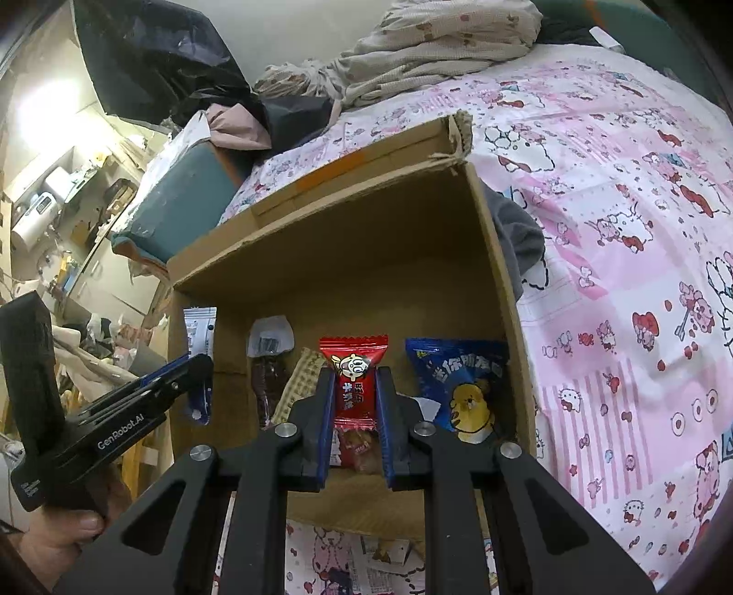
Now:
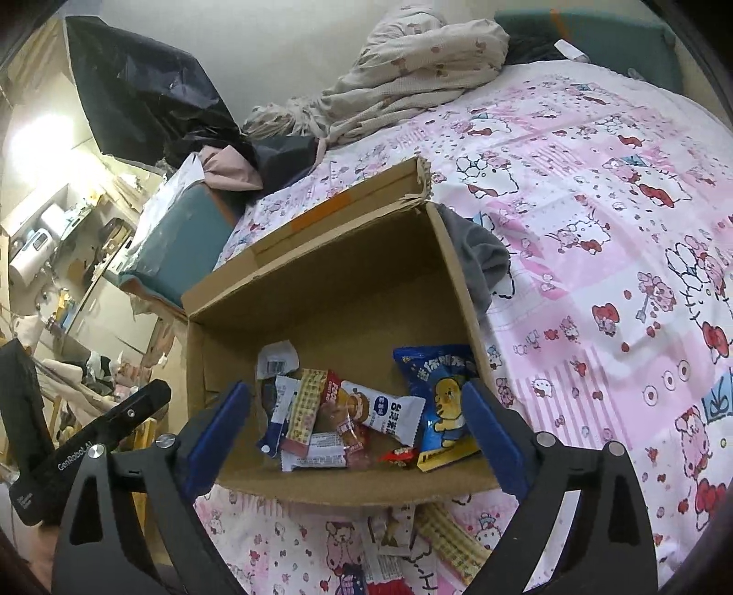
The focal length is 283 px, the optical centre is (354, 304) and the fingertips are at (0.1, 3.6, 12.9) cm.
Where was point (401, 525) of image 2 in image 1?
[397, 542]
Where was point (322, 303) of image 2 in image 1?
[325, 276]
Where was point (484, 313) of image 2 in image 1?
[516, 303]
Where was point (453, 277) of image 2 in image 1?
[493, 254]
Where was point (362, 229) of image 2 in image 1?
[381, 189]
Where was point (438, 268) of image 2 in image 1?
[469, 244]
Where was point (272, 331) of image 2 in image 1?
[266, 304]
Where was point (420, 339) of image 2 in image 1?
[440, 330]
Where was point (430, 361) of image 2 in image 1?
[451, 360]
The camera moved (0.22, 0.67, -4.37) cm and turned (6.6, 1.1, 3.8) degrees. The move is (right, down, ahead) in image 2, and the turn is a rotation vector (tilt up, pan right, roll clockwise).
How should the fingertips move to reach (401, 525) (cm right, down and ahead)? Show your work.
Match in image 1: (397, 542)
Lens distortion: too large to triangulate
Depth ≈ 16.9 cm
Right of the camera ≈ 3.7 cm
Down from the camera ≈ 17.3 cm
Offset = (right, down, depth) − fingertips = (3.7, 17.3, 16.9) − (0.1, 3.6, 12.9) = (3.6, 13.7, 4.0) cm
If I closed now, would that point be between the fingertips? no
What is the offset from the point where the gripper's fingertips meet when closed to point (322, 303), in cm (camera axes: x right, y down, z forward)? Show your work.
Match in image 1: (325, 276)
Lens distortion: small
Without the rotation = (325, 276) rotated by (-6.6, -1.1, -3.8) degrees = (319, 311)
Shift in y = 311 − 303 = 8 px, too small to triangulate
Depth ≈ 29.5 cm
Right of the camera = (x − centre x) × depth / focal length = (322 − 354) × 29.5 / 283 = -3.3 cm
Down from the camera = (y − centre y) × depth / focal length = (303 − 304) × 29.5 / 283 = -0.1 cm
Offset = (right, down, depth) − fingertips = (-3.3, -0.1, 29.5) − (0.1, 3.6, 12.9) = (-3.4, -3.7, 16.6) cm
If I closed now, would that point be between the fingertips? no
